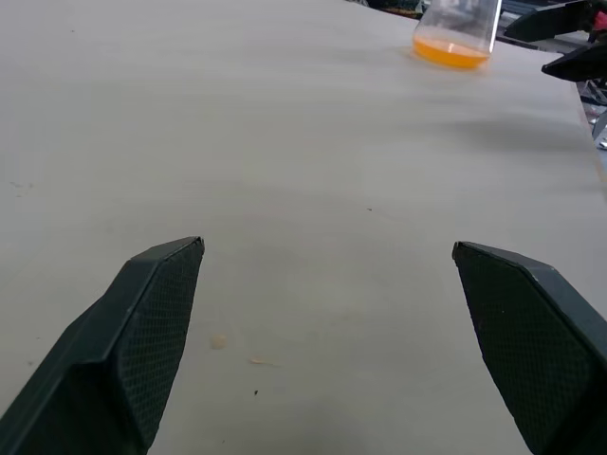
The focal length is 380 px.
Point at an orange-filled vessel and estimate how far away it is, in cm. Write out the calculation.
Position in the image: (455, 34)
Edges: (417, 24), (495, 36)
Size in the image = √((495 - 417)² + (36 - 24)²) = 79 px
Physical size ≈ 9.8 cm
Distance from the camera = focal length · physical size / size in the image = 380 · 9.8 / 79 = 47.1 cm
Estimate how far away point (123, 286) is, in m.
0.069
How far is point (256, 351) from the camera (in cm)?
13.0
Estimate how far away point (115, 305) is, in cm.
6.4
